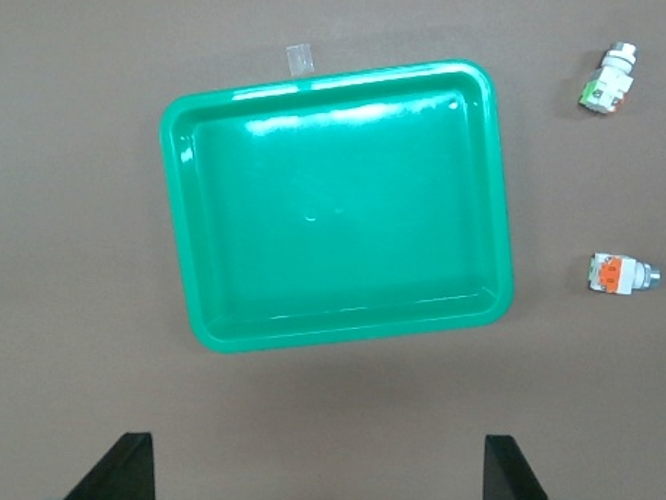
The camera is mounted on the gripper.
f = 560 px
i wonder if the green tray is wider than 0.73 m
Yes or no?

No.

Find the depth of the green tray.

It's about 0.587 m away.

